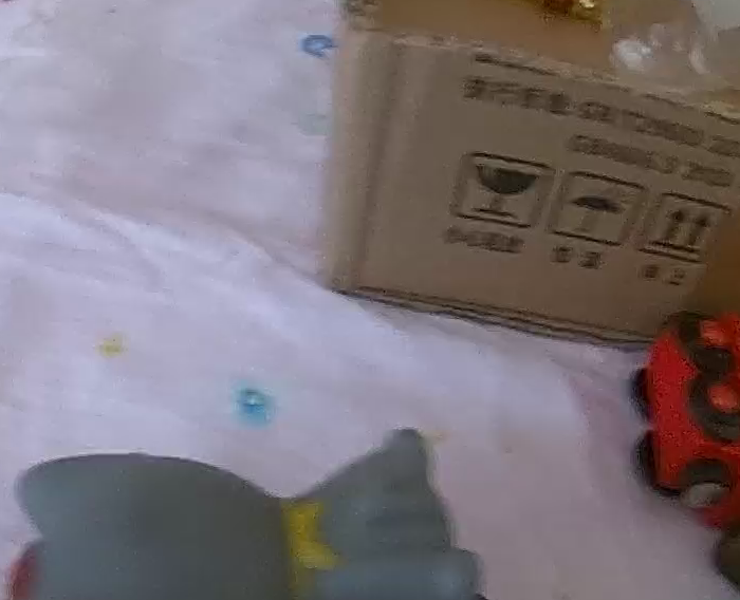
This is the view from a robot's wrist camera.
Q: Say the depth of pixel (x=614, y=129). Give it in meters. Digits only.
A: 0.166
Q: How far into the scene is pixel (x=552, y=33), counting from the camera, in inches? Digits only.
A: 12.8
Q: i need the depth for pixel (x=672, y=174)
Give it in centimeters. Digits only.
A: 17.3
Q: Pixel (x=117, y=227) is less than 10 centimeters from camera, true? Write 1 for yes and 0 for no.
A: 0
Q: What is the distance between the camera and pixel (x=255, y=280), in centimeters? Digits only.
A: 20.3
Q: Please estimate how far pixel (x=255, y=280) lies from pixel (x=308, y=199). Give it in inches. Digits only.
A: 1.5
